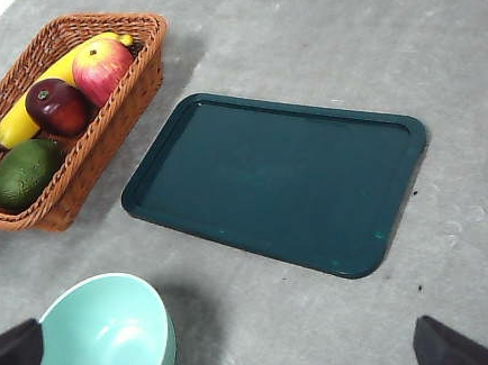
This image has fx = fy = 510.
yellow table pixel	No yellow table in view.
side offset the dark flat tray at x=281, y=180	5cm right.
